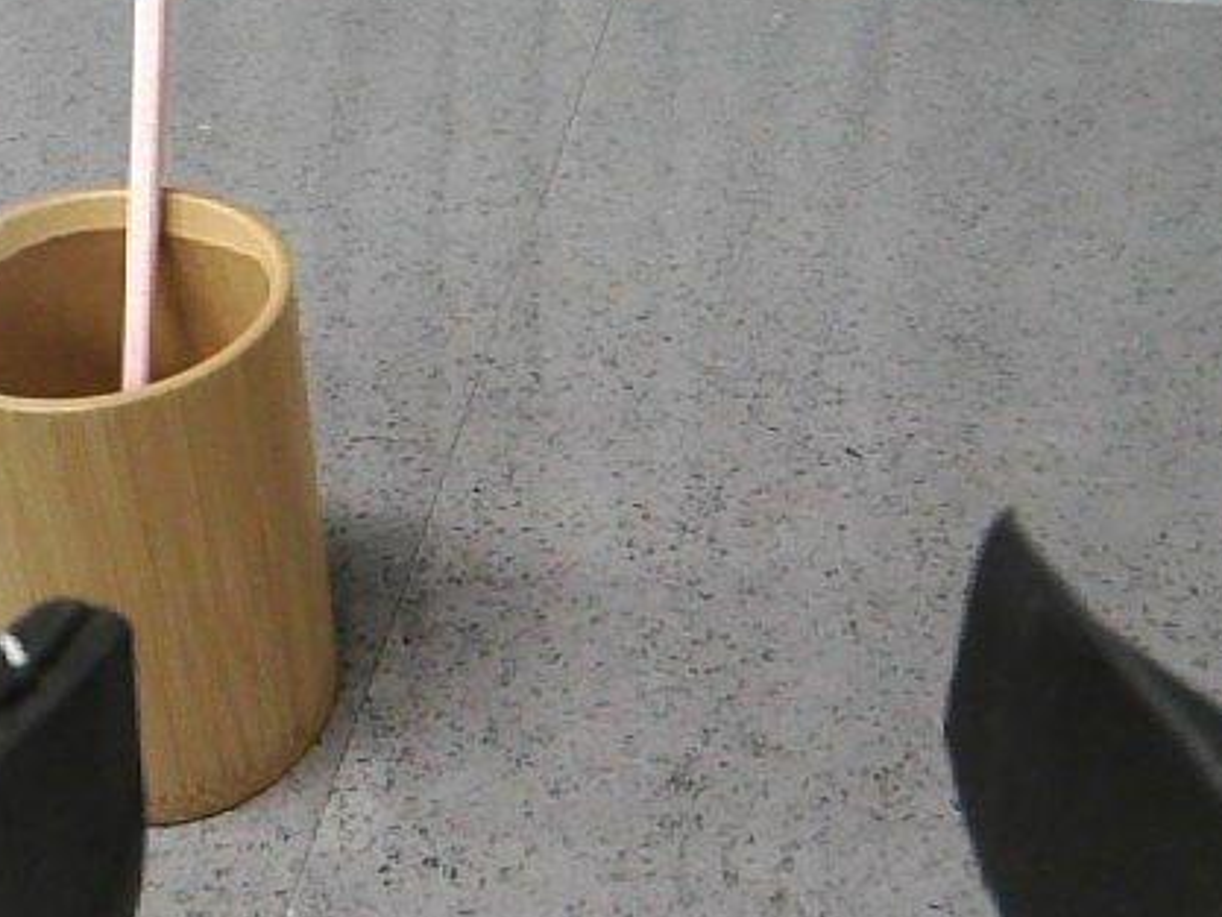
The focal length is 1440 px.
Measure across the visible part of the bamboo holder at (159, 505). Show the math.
Physical span ~ 14.9 cm
Edges: (58, 196), (249, 793)
Span in the image = sqrt((249 - 58)**2 + (793 - 196)**2) = 627 px
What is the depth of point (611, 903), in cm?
32.9
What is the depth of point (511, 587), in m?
0.408
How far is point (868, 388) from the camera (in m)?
0.475
